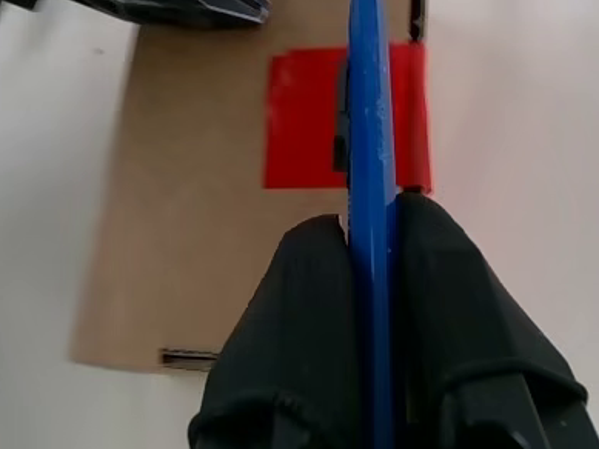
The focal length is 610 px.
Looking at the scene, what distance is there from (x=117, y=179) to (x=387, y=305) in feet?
0.395

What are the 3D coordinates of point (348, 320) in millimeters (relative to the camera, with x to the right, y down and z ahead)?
(5, 10, 66)

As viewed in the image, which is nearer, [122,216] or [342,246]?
[342,246]

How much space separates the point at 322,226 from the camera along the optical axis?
0.081 metres

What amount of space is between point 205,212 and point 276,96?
0.037 meters

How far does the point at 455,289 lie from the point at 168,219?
114 mm

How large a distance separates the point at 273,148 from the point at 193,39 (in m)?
0.044

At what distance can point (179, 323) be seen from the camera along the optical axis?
160mm

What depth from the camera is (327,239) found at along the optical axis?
0.254ft

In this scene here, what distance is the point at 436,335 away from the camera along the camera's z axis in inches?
2.46

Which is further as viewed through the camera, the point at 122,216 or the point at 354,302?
the point at 122,216

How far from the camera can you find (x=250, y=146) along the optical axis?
0.166 metres

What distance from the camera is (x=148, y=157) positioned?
0.564 ft

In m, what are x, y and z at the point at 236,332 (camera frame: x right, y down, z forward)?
(-0.007, 0.012, 0.068)

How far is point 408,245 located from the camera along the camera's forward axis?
0.076 metres

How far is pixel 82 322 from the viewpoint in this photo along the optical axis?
0.167 meters

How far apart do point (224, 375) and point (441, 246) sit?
0.029 metres

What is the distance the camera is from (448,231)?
3.03 inches

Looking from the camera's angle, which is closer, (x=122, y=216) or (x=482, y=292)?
(x=482, y=292)

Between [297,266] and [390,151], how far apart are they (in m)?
0.025

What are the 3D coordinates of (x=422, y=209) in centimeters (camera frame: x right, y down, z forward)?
(1.7, -0.2, 8.3)
